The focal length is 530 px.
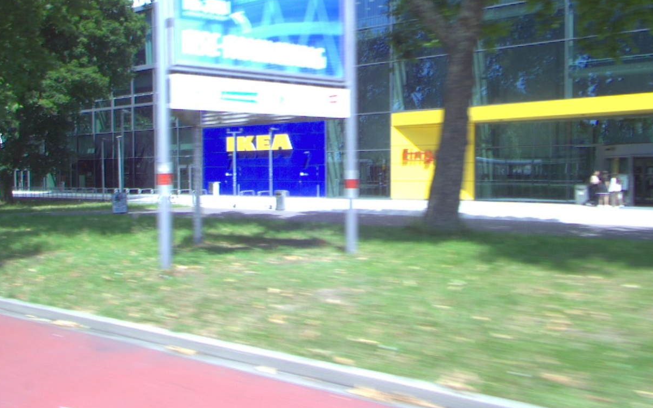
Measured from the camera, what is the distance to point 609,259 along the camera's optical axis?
8.67 meters

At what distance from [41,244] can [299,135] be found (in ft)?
87.2

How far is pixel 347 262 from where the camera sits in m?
8.06

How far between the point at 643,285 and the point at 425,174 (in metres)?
25.4

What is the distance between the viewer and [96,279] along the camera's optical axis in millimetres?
6795

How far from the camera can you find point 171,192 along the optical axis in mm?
7072

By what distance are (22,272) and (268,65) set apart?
15.2 ft

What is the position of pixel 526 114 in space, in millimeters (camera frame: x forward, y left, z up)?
(27757, -10286, 4455)

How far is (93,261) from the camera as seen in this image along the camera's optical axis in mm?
7848

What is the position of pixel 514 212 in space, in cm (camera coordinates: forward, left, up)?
(2427, -843, -37)

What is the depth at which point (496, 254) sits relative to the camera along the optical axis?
911 cm

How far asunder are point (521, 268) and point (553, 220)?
14709 millimetres

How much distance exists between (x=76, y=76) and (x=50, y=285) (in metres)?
26.6

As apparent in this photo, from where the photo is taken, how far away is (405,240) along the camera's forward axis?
10997 mm

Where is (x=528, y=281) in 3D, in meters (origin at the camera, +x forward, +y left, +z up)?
(6.77, -2.52, -0.92)

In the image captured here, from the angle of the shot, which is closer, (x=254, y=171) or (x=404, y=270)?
(x=404, y=270)

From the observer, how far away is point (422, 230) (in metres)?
11.9

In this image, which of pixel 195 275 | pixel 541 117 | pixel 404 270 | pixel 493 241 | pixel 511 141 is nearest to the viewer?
pixel 195 275

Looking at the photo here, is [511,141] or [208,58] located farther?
[511,141]

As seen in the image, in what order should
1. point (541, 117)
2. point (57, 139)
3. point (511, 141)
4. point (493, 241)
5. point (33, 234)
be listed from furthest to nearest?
point (57, 139), point (511, 141), point (541, 117), point (33, 234), point (493, 241)

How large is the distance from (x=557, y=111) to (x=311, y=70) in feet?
72.3

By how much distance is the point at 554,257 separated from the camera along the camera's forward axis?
8.88m

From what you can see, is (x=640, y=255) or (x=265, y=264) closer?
(x=265, y=264)
